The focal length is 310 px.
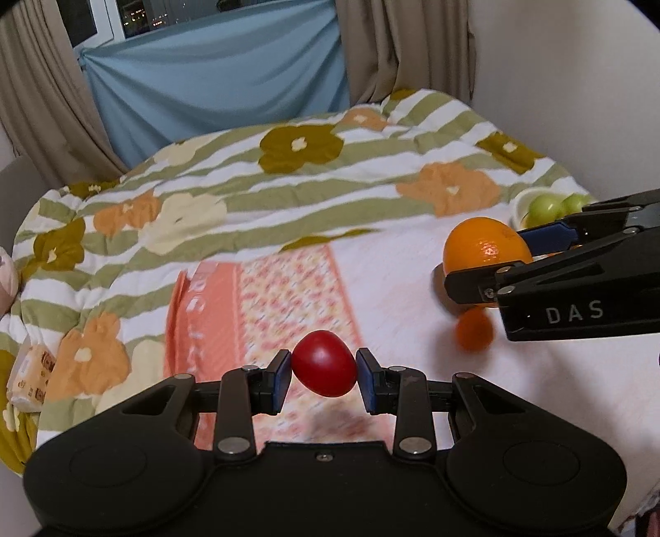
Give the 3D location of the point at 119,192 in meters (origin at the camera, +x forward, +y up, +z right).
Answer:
(0.922, 0.353, -0.770)

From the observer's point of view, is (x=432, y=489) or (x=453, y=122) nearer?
(x=432, y=489)

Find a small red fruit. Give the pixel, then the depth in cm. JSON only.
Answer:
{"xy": [324, 368], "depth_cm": 13.9}

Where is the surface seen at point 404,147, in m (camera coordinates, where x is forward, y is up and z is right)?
(0.802, 0.401, 0.227)

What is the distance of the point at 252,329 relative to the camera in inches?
11.65

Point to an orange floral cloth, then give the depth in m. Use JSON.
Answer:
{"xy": [268, 298], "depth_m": 0.319}

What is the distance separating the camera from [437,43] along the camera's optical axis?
1.01 m

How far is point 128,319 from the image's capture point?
0.58m

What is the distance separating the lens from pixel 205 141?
979 mm

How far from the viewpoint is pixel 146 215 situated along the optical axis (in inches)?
30.15

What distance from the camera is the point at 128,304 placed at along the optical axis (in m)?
0.61

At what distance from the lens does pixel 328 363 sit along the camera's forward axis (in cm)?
13.9

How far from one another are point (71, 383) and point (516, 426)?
0.70 metres

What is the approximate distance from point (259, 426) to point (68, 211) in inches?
43.84

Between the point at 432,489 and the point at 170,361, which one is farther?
the point at 170,361

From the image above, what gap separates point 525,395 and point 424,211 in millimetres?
524

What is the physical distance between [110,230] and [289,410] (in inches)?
32.36

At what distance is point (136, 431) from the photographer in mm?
59

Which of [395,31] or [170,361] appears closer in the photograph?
[170,361]
